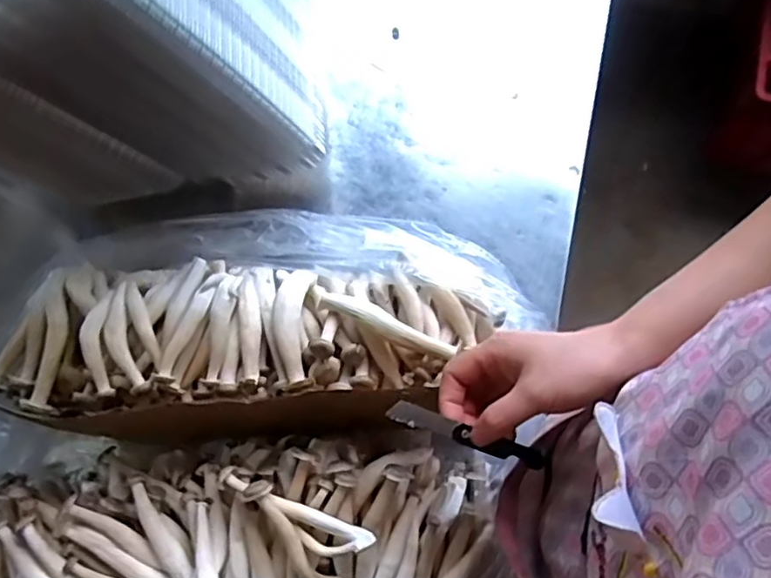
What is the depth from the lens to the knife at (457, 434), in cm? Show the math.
Edges: (389, 408), (545, 465)
Actual size across the line of sight ≈ 10.9 cm
Apparent size = sqrt((545 - 389)^2 + (465 - 408)^2) = 166 px
Focal length ≈ 630 px
Distance from the camera = focal length * actual size / apparent size = 630 * 10.9 / 166 = 41.4 cm
